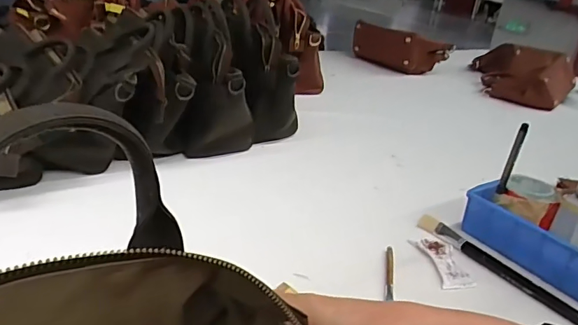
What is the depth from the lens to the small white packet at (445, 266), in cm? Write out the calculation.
Opposite edges: (407, 240), (475, 285)
Physical size parallel to the image plane ≈ 10.4 cm
Size in pixels = √((475 − 407)² + (285 − 240)²) = 82 px
Focal length ≈ 470 px
Distance from the camera = focal length × physical size ÷ size in pixels = 470 × 10.4 ÷ 82 = 59.6 cm
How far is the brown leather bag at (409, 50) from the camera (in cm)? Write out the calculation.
Opposite edges: (353, 32), (447, 58)
Physical size parallel to the image plane ≈ 32.4 cm
Size in pixels = √((447 − 353)² + (58 − 32)²) = 98 px
Distance from the camera = focal length × physical size ÷ size in pixels = 470 × 32.4 ÷ 98 = 155.4 cm
